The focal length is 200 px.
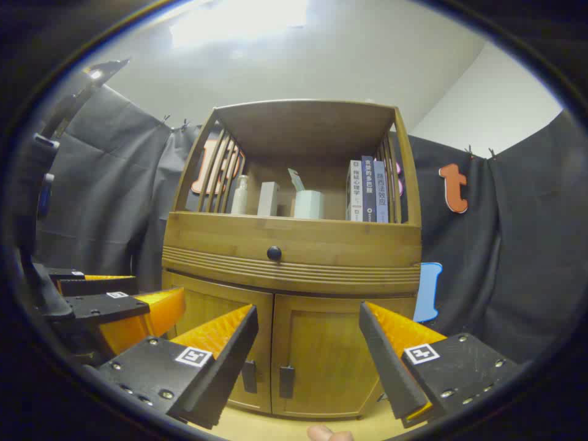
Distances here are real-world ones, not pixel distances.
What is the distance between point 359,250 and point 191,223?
0.380m

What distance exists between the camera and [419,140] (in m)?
1.067

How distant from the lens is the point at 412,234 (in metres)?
0.366

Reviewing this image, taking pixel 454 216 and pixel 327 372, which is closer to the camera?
pixel 327 372

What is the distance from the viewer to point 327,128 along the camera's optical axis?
2.396ft

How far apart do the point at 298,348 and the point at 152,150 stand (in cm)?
140.8

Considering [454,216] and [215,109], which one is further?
[454,216]

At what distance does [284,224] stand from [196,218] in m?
0.213

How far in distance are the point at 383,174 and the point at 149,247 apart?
3.946ft

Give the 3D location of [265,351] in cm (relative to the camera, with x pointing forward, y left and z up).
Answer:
(31.6, 6.4, -30.0)

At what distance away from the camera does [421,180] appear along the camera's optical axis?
3.256ft

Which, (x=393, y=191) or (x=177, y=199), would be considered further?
(x=393, y=191)

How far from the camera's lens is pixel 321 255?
1.209ft

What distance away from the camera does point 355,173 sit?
68.5 cm

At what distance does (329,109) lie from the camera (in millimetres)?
627

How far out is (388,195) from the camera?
0.634 meters

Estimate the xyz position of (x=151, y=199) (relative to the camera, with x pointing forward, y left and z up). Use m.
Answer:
(0.928, 0.835, 0.144)

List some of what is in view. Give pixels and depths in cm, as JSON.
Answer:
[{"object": "cabinet", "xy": [291, 257], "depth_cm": 37.3}]
